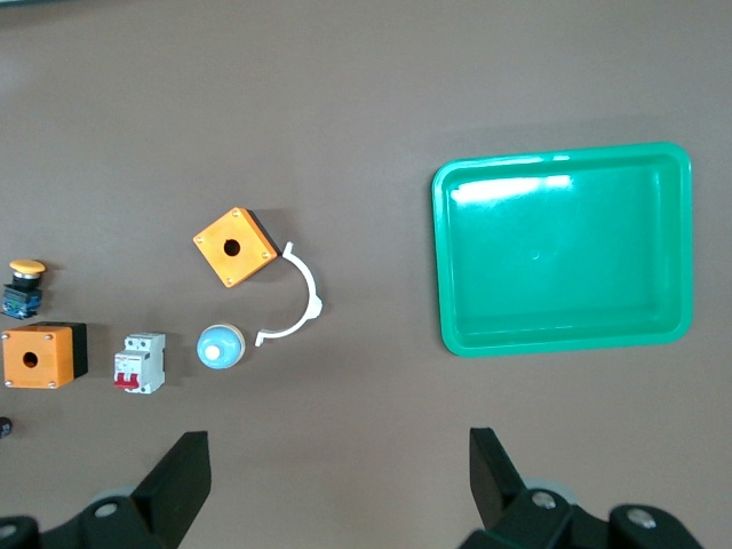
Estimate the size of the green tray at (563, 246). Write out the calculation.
Actual size ~ 33.1 cm
Edge pixels: (437, 259), (691, 241)
Apparent size = sqrt((691 - 437)**2 + (259 - 241)**2) = 255 px
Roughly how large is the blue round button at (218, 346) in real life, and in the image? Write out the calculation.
Actual size ~ 6.2 cm
Edge pixels: (197, 346), (244, 346)
Apparent size = 244 - 197 = 47 px
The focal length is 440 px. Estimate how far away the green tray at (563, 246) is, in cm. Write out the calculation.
Depth = focal length * actual size / apparent size = 440 * 33.1 / 255 = 57.1 cm
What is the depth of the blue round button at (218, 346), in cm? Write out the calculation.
Depth = focal length * actual size / apparent size = 440 * 6.2 / 47 = 58.0 cm
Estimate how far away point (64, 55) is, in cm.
60.3
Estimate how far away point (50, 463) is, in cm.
66.8
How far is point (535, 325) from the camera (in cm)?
61.6
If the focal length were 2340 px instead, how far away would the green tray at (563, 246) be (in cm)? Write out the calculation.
Depth = focal length * actual size / apparent size = 2340 * 33.1 / 255 = 303.7 cm
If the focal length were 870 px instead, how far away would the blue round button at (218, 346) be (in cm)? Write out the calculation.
Depth = focal length * actual size / apparent size = 870 * 6.2 / 47 = 114.8 cm
